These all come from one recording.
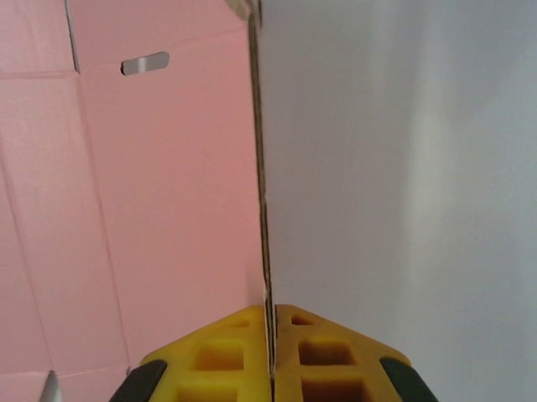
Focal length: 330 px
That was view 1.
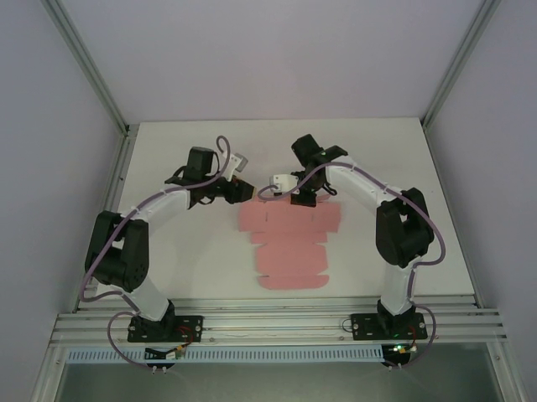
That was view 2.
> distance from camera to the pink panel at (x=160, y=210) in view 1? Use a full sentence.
The range from the camera to the pink panel at (x=160, y=210) in view 1 is 17.0 cm.
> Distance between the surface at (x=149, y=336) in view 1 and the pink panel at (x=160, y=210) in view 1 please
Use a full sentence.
Measured in 3D, the distance from the surface at (x=149, y=336) in view 1 to the pink panel at (x=160, y=210) in view 1 is 7.1 cm.
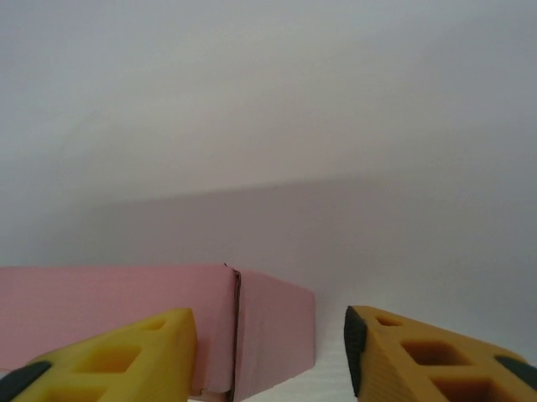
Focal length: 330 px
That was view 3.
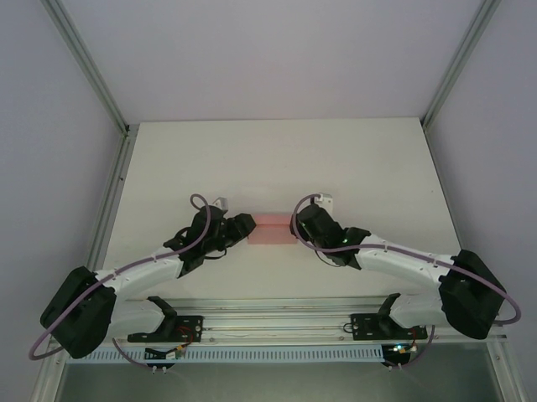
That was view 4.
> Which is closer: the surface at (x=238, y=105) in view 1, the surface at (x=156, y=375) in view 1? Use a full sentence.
Weighing the surface at (x=238, y=105) in view 1 against the surface at (x=156, y=375) in view 1 for camera distance, the nearer is the surface at (x=156, y=375) in view 1.
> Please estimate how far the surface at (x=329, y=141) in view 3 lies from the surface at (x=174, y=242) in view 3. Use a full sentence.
Measured in 3D, the distance from the surface at (x=329, y=141) in view 3 to the surface at (x=174, y=242) in view 3 is 13.0 cm.
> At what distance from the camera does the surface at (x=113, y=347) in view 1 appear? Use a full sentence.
The surface at (x=113, y=347) in view 1 lies at roughly 17.8 cm from the camera.
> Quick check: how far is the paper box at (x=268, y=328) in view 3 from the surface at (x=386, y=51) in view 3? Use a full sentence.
Between the paper box at (x=268, y=328) in view 3 and the surface at (x=386, y=51) in view 3, the distance is 19.6 cm.
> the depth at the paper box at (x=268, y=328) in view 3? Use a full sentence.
The distance between the lens and the paper box at (x=268, y=328) in view 3 is 12.2 cm.
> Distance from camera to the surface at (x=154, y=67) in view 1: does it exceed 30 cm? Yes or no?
No
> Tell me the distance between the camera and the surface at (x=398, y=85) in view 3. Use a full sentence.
The surface at (x=398, y=85) in view 3 appears at a camera distance of 21.1 cm.
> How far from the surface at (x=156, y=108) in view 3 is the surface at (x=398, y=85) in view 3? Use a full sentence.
The actual distance between the surface at (x=398, y=85) in view 3 and the surface at (x=156, y=108) in view 3 is close to 19.8 cm.
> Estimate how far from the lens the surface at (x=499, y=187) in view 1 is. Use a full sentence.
The range from the camera to the surface at (x=499, y=187) in view 1 is 19.3 cm.
